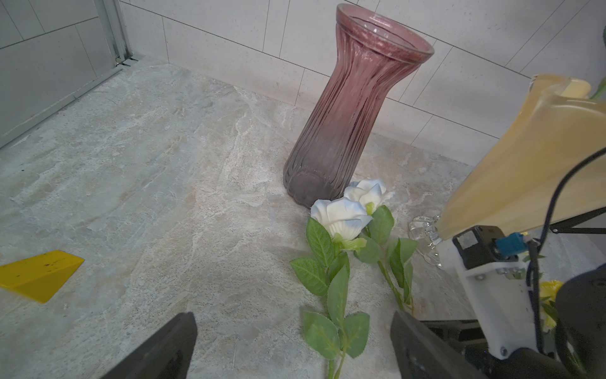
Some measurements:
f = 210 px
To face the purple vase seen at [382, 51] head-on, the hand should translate seven centimetres right and eleven centimetres up.
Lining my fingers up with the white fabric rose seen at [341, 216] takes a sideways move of six centimetres right.
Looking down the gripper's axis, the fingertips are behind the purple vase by fourteen centimetres.
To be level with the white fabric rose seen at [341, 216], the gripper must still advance sixteen centimetres.
